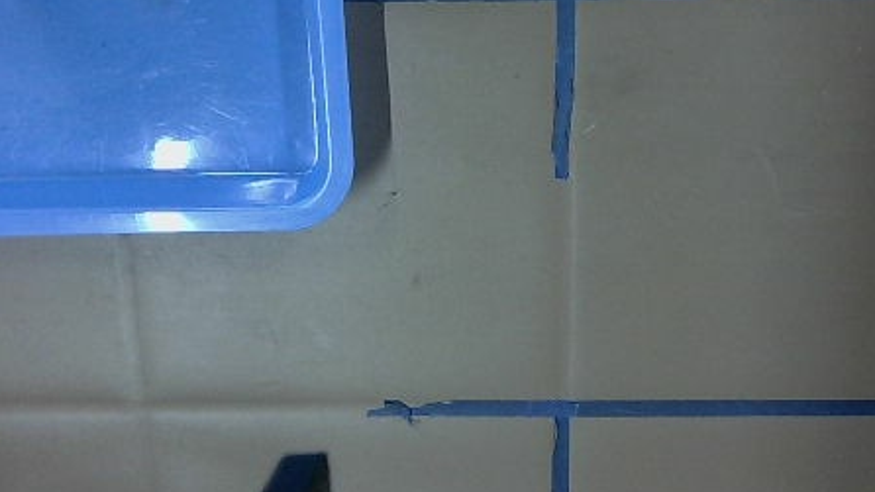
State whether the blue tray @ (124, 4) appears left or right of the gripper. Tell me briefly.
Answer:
Confirmed: left.
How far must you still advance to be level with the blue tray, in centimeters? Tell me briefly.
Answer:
32.7 centimeters from the fingertips.
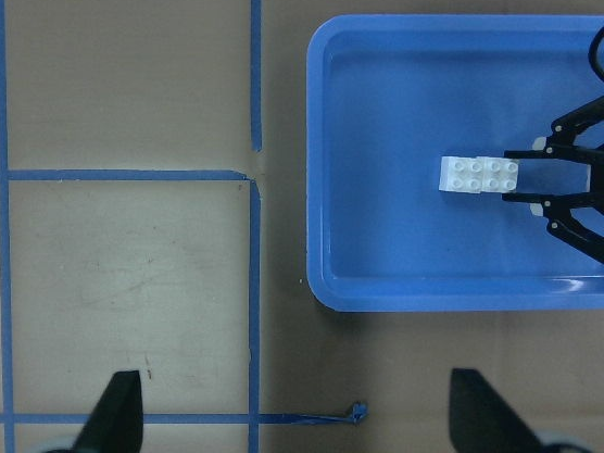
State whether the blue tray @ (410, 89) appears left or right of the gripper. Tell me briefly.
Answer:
Confirmed: right.
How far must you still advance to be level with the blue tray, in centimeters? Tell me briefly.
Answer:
33.3 centimeters from the fingertips.
